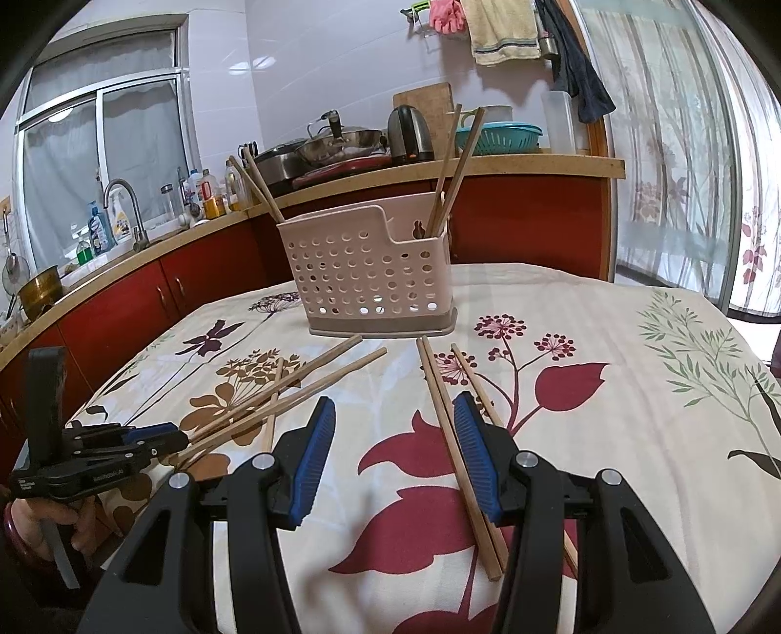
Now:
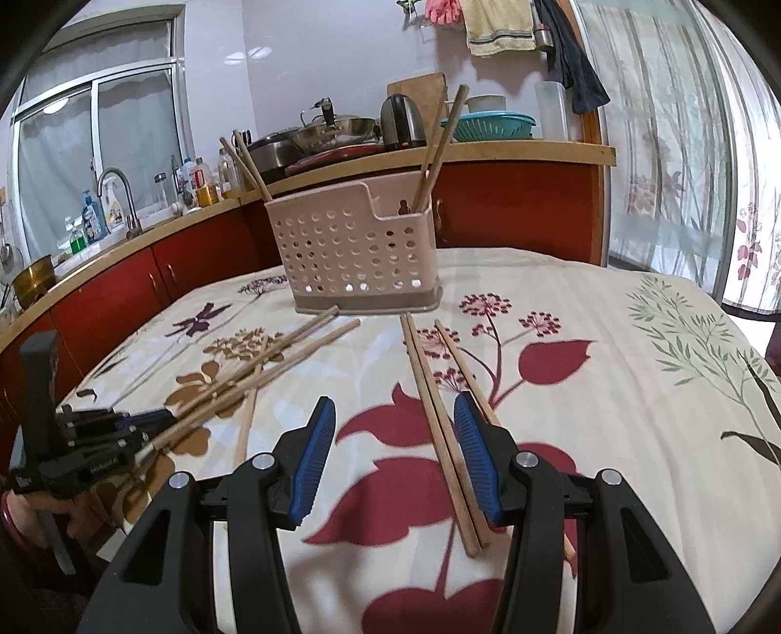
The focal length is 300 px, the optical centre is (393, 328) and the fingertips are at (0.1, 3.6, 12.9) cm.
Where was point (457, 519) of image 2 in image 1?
[479, 546]
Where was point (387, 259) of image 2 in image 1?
[403, 283]
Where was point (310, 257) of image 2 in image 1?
[325, 279]
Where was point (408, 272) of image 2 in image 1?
[424, 295]
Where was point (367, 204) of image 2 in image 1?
[382, 227]
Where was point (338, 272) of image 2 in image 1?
[353, 295]
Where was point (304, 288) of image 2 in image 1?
[318, 310]
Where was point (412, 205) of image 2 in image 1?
[426, 227]
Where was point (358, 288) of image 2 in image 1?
[373, 311]
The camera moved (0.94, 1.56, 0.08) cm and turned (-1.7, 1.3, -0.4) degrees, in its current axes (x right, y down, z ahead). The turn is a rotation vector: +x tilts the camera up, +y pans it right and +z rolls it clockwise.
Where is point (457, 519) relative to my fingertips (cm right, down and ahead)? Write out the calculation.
Match in image 1: (479, 546)
Lens distortion: too large to triangulate
Depth by eye ≈ 12.7 cm
Right of the camera ≈ 3.2 cm
Down from the camera ≈ 9.7 cm
From the fingertips = (right, down, depth) − fingertips = (3.2, 9.7, 12.7) − (0.1, 3.6, 12.9) = (3.1, 6.1, -0.2) cm
Between the fingers? no
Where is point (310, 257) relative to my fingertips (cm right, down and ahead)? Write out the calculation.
Match in image 1: (325, 279)
Lens distortion: too large to triangulate
Depth by eye ≈ 32.2 cm
Right of the camera ≈ -9.3 cm
Down from the camera ≈ -8.1 cm
From the fingertips = (right, down, depth) − fingertips = (-9.3, -8.1, 32.2) − (0.1, 3.6, 12.9) = (-9.4, -11.7, 19.3) cm
Between the fingers? no
